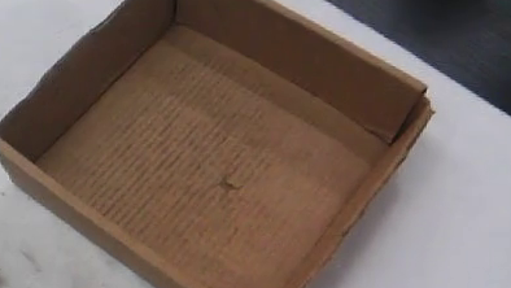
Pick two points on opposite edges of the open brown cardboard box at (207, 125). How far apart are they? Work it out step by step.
Actual size ~ 16.9 cm
Edge pixels: (84, 35), (350, 230)
Size in pixels = sqrt((350 - 84)**2 + (230 - 35)**2) = 330 px
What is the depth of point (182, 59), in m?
0.37
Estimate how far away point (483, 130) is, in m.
0.35
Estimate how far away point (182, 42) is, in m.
0.37
